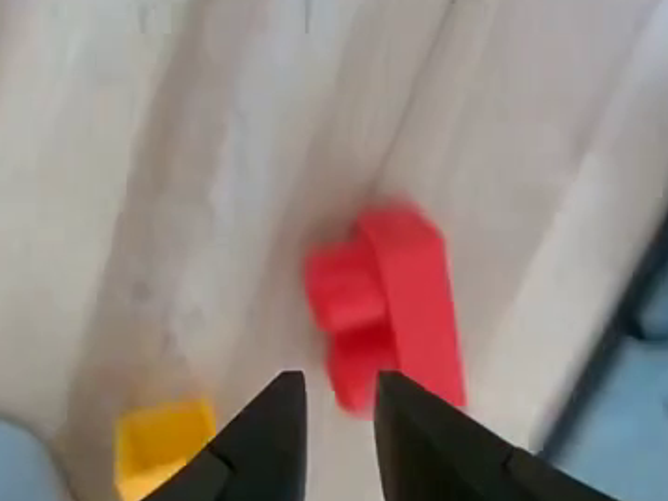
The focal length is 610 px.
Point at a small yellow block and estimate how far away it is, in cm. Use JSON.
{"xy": [166, 431], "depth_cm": 19.4}
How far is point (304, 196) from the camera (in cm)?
18.4
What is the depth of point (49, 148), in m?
0.162
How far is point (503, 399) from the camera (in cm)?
23.6
